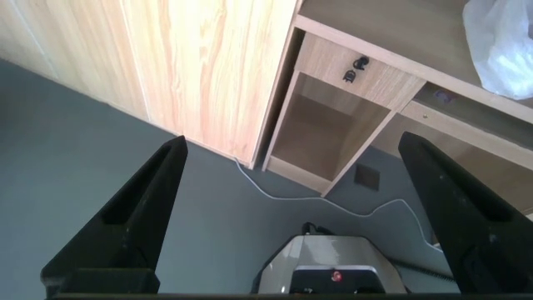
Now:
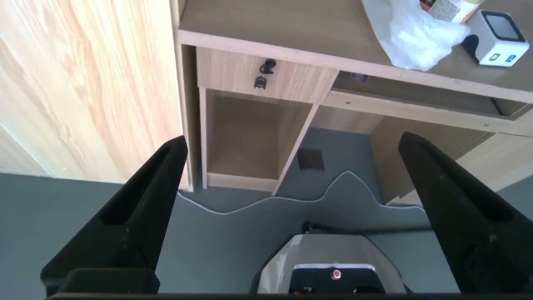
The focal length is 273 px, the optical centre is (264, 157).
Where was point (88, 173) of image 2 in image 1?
[177, 125]
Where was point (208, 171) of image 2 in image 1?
[272, 153]
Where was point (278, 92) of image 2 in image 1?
[362, 90]
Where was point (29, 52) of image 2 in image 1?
[181, 11]
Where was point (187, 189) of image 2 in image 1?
[248, 166]
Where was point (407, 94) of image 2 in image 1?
[490, 125]
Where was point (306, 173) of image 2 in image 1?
[358, 188]
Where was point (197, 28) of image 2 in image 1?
[313, 16]
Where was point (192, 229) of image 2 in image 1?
[243, 201]
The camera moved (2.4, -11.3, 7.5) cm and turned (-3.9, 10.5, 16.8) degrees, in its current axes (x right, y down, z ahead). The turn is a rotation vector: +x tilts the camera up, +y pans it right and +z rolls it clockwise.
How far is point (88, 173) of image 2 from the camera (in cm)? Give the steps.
Match in image 1: (177, 125)
Lens distortion: small
Without the rotation = (177, 125) rotated by (3.9, -10.5, -16.8) degrees = (108, 140)
Shift in y = 140 - 173 = -33 px
Pixels from centre = 140 - 157 = -17 px
Depth = (focal length * move down - pixels from centre * move ahead) / shift = (273 * (-11.3) - (-17) * 7.5) / (-33) = (-3084.9 - (-127.5)) / (-33) = -2957.4 / (-33) = 89.6 cm
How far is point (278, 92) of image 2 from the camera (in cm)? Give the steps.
Match in image 1: (362, 90)
Lens distortion: small
Without the rotation = (362, 90) rotated by (3.9, -10.5, -16.8) degrees = (285, 55)
Shift in y = 55 - 92 = -37 px
Pixels from centre = 55 - 157 = -102 px
Depth = (focal length * move down - pixels from centre * move ahead) / shift = (273 * (-11.3) - (-102) * 7.5) / (-37) = (-3084.9 - (-765)) / (-37) = -2319.9 / (-37) = 62.7 cm
